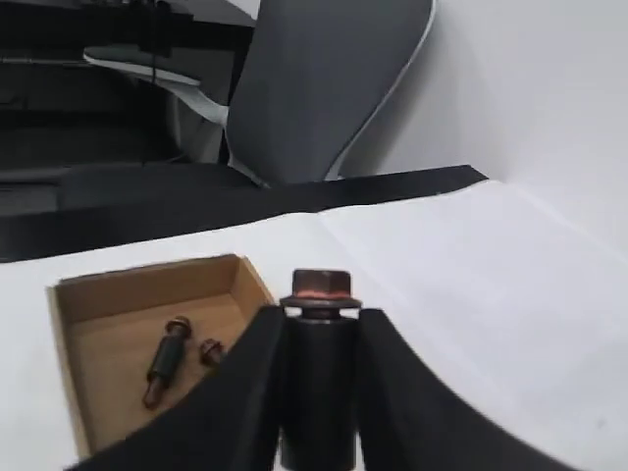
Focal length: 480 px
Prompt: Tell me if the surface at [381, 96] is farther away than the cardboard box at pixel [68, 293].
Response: yes

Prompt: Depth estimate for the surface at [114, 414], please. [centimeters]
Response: 32.1 cm

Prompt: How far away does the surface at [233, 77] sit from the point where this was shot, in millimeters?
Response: 1179 mm

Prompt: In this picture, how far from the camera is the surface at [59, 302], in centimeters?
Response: 37.1 cm

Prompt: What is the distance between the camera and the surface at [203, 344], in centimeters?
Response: 37.8 cm

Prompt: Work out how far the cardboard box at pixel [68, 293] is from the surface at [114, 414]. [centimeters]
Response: 10.8 cm

